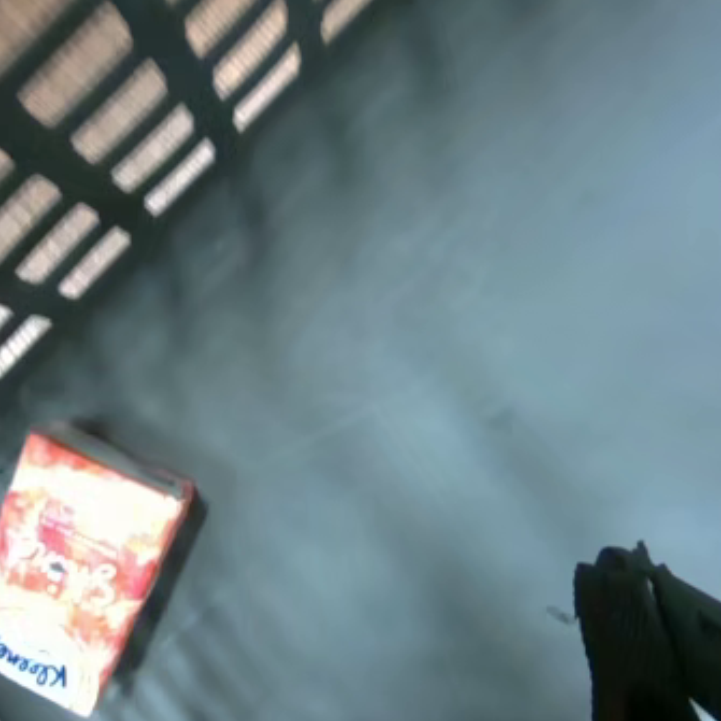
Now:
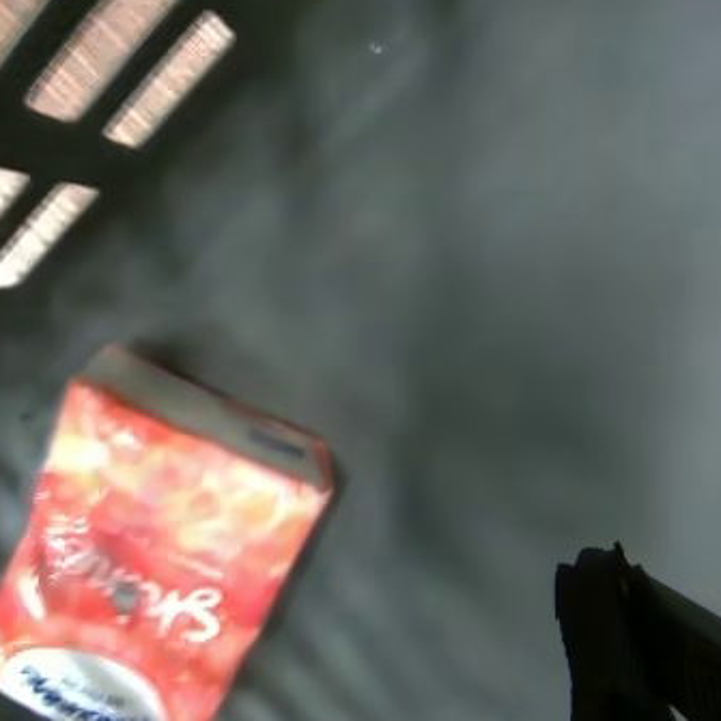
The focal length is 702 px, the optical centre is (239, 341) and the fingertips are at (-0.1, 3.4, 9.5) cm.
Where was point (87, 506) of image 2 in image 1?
[33, 511]
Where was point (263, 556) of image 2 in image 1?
[142, 543]
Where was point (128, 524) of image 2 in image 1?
[58, 521]
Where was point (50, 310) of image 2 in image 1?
[19, 398]
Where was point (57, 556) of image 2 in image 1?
[13, 545]
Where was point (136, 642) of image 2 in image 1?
[61, 605]
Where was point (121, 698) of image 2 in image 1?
[49, 648]
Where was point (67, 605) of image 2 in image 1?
[18, 579]
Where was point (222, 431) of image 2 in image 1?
[122, 466]
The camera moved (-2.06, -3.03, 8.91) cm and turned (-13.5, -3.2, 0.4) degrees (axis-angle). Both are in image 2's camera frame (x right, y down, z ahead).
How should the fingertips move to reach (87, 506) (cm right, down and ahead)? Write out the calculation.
Same point in image 1: (33, 511)
Lens distortion: small
Without the rotation = (33, 511) rotated by (13.5, 3.2, -0.4) degrees = (81, 342)
Disparity in y = 342 − 506 = -164 px
Pixels from centre = 342 − 341 = 1 px
Depth = (focal length × move down − pixels from centre × move ahead) / disparity = (702 × (-3.03) − 1 × 8.91) / (-164) = (-2127.06 − 8.91) / (-164) = -2135.97 / (-164) = 13.0 cm
Right of the camera = (x − centre x) × depth / focal length = (87 − 239) × 13.0 / 702 = -2.8 cm
Down from the camera = (y − centre y) × depth / focal length = (506 − 341) × 13.0 / 702 = 3.1 cm
From the fingertips = (right, down, depth) − fingertips = (-2.8, 3.1, 13.0) − (-0.1, 3.4, 9.5) = (-2.7, -0.3, 3.5) cm
Would the fingertips close on that exact spot? no
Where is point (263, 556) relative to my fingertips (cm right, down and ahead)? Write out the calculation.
Same point in image 1: (142, 543)
Lens distortion: small
Without the rotation = (142, 543) rotated by (13.5, 3.2, -0.4) degrees = (186, 372)
Disparity in y = 372 − 556 = -184 px
Pixels from centre = 372 − 341 = 31 px
Depth = (focal length × move down − pixels from centre × move ahead) / disparity = (702 × (-3.03) − 31 × 8.91) / (-184) = (-2127.06 − 276.21) / (-184) = -2403.27 / (-184) = 13.1 cm
Right of the camera = (x − centre x) × depth / focal length = (263 − 239) × 13.1 / 702 = 0.4 cm
Down from the camera = (y − centre y) × depth / focal length = (556 − 341) × 13.1 / 702 = 4.0 cm
From the fingertips = (right, down, depth) − fingertips = (0.4, 4.0, 13.1) − (-0.1, 3.4, 9.5) = (0.5, 0.6, 3.6) cm
Would the fingertips close on that exact spot? no
